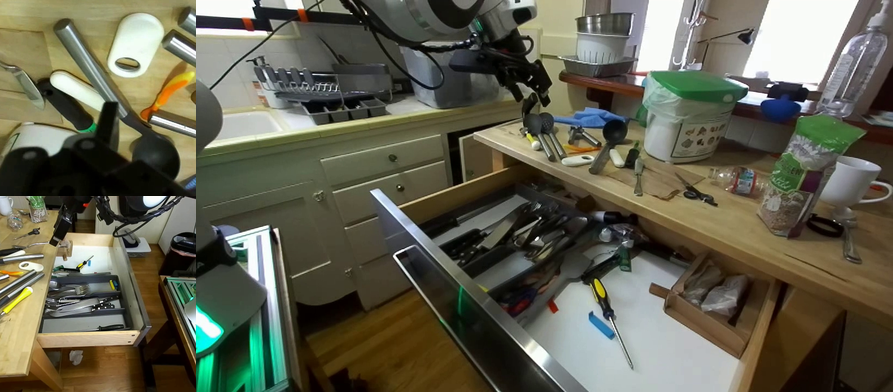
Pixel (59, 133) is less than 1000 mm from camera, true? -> yep
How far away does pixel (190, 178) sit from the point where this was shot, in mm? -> roughly 665 mm
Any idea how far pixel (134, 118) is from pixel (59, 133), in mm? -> roughly 146 mm
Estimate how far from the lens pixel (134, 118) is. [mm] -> roughly 463 mm
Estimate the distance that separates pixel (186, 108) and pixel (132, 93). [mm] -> roughly 83 mm
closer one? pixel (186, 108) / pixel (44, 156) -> pixel (44, 156)
